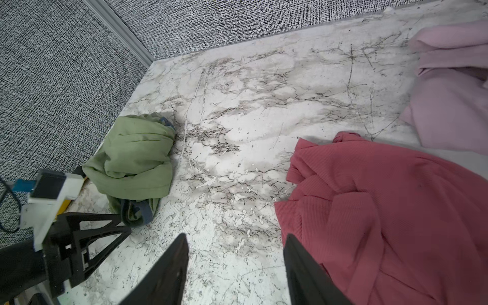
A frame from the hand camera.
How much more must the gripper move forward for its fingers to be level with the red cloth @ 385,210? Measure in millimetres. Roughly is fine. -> The red cloth @ 385,210 is 64 millimetres ahead.
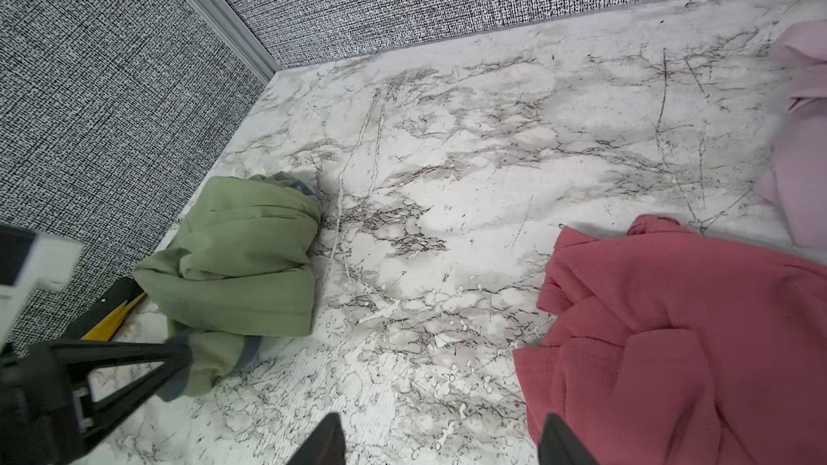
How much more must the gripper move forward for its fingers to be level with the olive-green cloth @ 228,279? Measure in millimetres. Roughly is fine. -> The olive-green cloth @ 228,279 is 223 millimetres ahead.
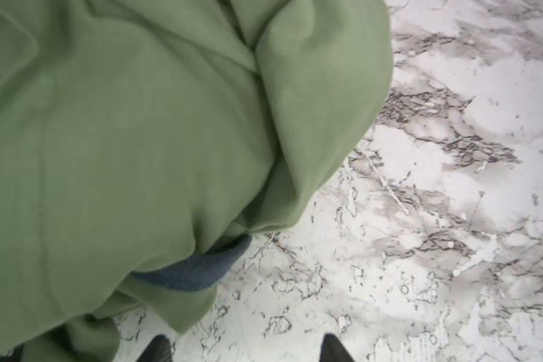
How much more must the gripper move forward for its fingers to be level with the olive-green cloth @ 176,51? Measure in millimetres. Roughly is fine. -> The olive-green cloth @ 176,51 is 38 millimetres ahead.
